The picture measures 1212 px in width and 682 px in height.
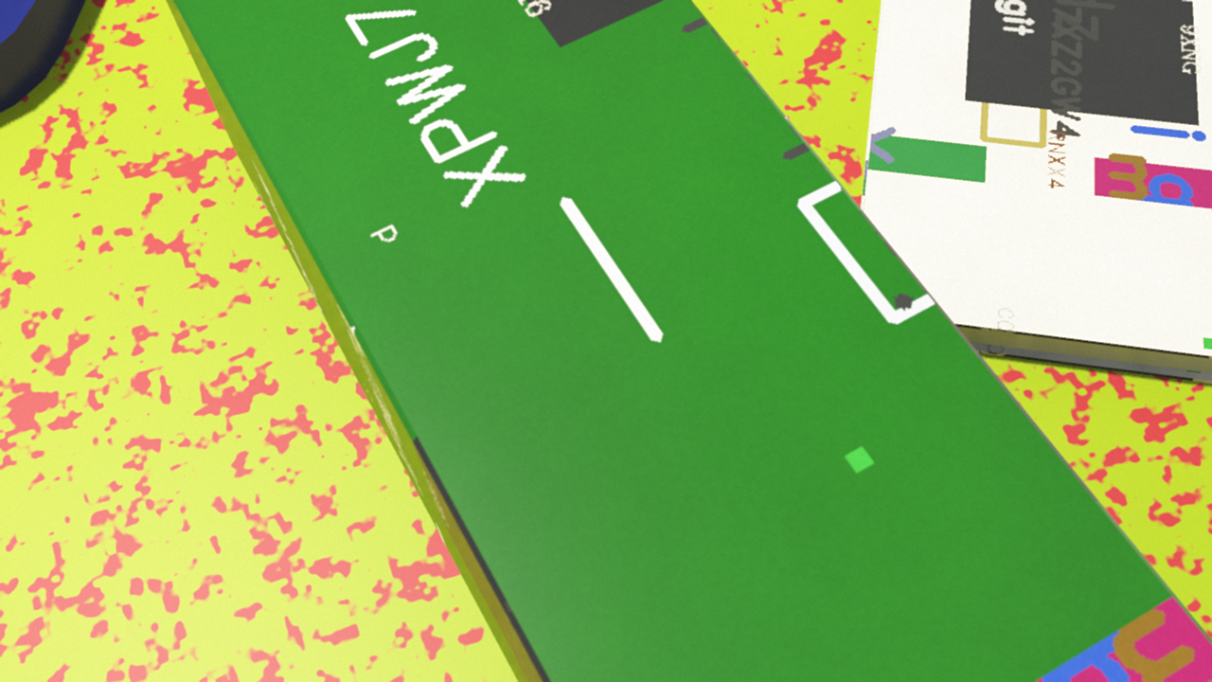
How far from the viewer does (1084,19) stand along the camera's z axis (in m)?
0.271

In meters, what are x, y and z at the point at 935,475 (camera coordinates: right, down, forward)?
(0.040, 0.016, 0.162)

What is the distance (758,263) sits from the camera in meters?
0.178

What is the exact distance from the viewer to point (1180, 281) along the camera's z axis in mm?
240

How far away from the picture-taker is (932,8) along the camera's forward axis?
27.4 centimetres

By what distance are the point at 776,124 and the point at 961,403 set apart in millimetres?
49

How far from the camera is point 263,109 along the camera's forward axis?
19.5cm

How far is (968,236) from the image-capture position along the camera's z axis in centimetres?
24.7

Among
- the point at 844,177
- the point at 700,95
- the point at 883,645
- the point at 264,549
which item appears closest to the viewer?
the point at 883,645

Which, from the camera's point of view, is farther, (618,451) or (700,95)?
(700,95)

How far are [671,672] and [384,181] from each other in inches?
3.14

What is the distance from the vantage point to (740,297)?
176mm

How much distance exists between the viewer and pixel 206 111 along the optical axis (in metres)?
0.281

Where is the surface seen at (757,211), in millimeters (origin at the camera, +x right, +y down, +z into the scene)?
(21, -18, 182)

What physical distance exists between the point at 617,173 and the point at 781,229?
24mm

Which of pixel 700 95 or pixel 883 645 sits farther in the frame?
pixel 700 95

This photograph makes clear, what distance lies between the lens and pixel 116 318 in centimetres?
25.7

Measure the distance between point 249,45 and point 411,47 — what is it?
2.5 cm

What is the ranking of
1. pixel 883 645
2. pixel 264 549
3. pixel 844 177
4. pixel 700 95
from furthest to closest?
pixel 844 177 → pixel 264 549 → pixel 700 95 → pixel 883 645

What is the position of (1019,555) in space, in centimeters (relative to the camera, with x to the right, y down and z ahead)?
(4.9, 2.5, 15.7)

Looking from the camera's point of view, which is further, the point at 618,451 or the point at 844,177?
the point at 844,177

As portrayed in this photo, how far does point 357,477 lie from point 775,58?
0.407ft

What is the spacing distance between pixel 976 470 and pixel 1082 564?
1.6 cm
